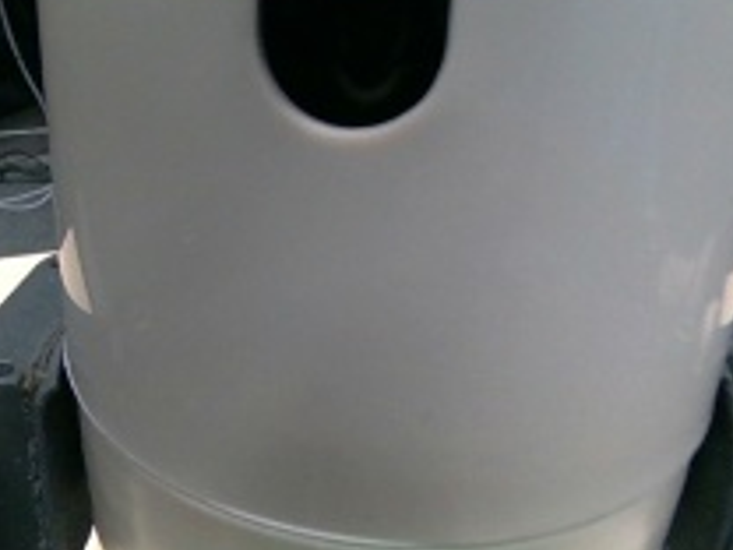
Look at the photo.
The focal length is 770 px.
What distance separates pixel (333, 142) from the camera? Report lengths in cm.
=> 5.1 cm
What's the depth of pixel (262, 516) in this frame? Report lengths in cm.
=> 6.3 cm
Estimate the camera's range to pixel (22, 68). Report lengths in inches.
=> 77.8 in
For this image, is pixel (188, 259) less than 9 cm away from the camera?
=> Yes
